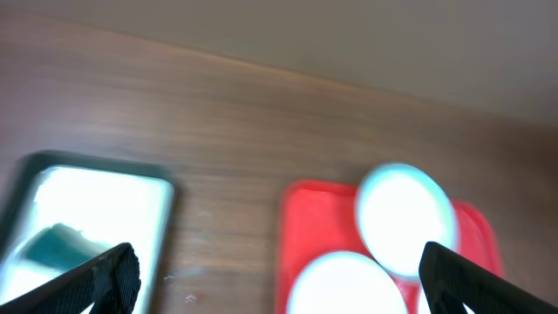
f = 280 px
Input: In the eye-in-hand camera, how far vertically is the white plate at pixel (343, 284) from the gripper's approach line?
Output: Approximately 29 centimeters down.
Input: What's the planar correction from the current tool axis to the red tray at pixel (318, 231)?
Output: Shift 6 centimeters to the right and 23 centimeters down.
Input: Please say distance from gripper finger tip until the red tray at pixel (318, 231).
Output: 37 centimeters away.
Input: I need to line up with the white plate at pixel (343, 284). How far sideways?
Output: Just about 10 centimeters to the right.
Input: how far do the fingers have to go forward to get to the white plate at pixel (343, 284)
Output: Looks like 23 centimeters.
